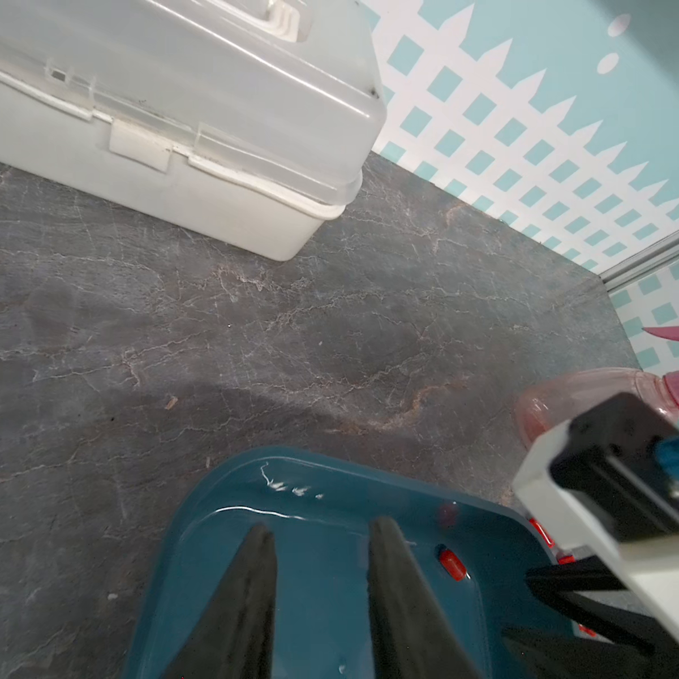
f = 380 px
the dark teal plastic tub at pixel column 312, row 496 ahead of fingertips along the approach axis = 9 cm.
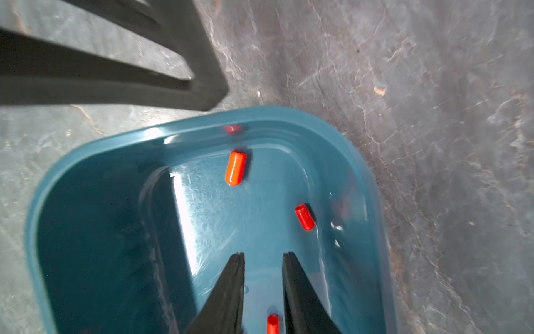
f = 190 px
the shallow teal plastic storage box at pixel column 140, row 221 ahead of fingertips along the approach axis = 5 cm.
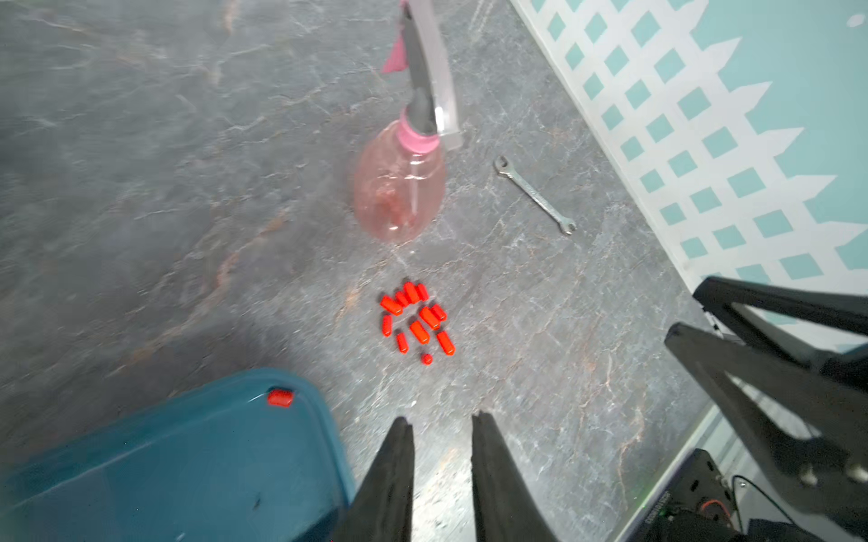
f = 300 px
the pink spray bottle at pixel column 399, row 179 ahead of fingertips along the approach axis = 18 cm.
